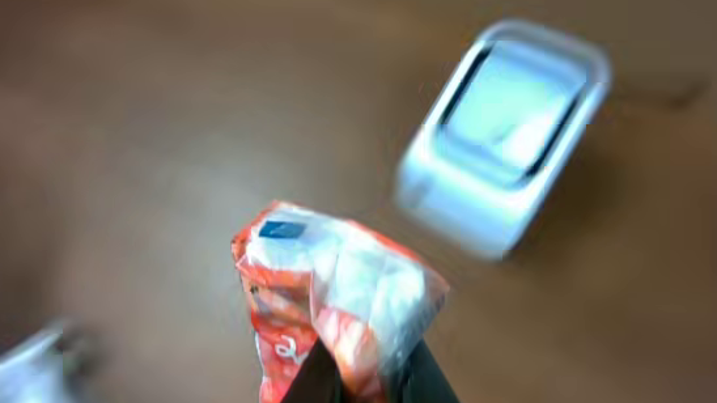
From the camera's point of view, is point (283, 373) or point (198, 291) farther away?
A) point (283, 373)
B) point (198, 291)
B)
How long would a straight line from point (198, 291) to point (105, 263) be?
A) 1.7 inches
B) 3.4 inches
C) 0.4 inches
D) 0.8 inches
B)
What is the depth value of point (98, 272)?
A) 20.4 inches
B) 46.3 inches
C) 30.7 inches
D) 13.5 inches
D)
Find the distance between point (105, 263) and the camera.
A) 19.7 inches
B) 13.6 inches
B)
